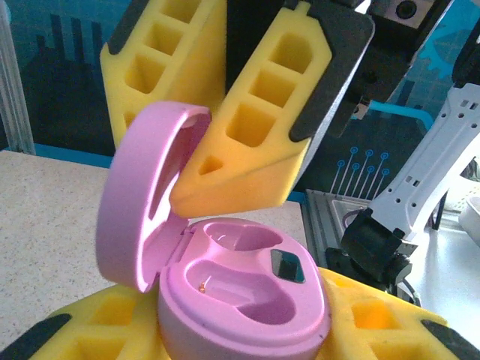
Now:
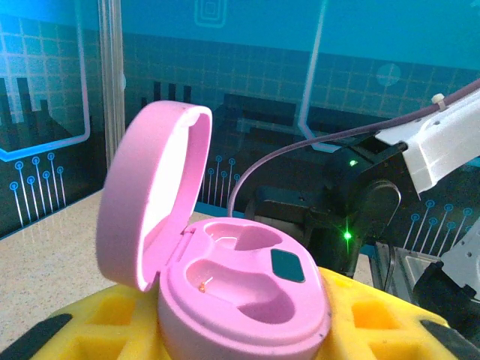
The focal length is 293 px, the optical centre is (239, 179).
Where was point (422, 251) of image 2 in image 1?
[346, 194]
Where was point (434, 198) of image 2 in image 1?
[358, 145]
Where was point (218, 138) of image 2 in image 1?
hidden
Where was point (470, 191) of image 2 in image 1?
[387, 137]
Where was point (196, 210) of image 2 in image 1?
hidden
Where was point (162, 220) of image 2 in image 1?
moved
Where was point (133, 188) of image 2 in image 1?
moved
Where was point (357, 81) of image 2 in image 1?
hidden
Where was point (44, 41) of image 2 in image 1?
out of view
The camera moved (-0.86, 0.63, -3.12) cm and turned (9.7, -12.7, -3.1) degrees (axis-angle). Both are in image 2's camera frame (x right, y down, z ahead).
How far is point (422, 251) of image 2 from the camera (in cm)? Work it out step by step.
In image 1: (346, 194)
Lens distortion: small
Without the rotation = (346, 194) rotated by (-9.7, 12.7, 3.1) degrees = (429, 258)
Parallax in x = 429 − 422 = 7 px, too small to triangulate
Depth by eye ≈ 66.5 cm
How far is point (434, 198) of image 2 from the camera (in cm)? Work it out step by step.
In image 1: (358, 145)
Lens distortion: small
Without the rotation = (358, 145) rotated by (-9.7, 12.7, 3.1) degrees = (443, 203)
Parallax in x = 443 − 434 = 9 px, too small to triangulate
Depth by eye ≈ 62.0 cm
